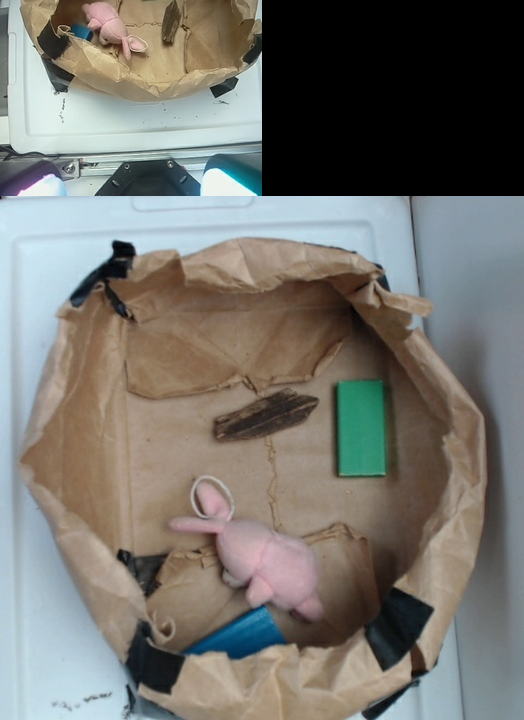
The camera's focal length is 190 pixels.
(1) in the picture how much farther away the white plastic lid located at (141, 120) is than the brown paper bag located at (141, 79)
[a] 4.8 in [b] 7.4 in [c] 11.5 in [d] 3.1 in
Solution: [a] 4.8 in
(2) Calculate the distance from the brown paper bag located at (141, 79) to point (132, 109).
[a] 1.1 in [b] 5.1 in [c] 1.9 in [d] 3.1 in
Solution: [b] 5.1 in
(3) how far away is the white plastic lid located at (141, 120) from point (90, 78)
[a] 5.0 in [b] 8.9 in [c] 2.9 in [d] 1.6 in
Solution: [a] 5.0 in
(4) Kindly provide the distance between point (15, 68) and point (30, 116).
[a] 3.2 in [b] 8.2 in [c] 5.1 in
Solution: [a] 3.2 in
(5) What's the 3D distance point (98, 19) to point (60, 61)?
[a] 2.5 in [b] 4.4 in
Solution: [b] 4.4 in
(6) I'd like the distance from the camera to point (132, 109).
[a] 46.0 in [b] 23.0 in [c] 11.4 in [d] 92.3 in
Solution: [c] 11.4 in
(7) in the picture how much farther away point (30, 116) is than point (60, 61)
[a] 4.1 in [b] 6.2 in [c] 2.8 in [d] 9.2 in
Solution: [a] 4.1 in
